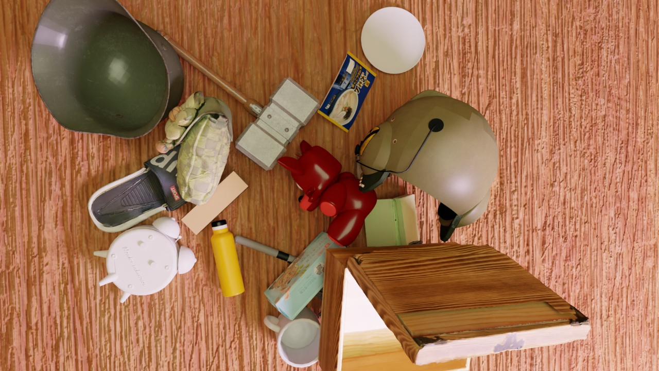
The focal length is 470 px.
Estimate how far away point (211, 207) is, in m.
0.864
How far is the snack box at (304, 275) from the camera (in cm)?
90.6
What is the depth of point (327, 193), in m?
0.827
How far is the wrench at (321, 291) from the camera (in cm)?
93.7
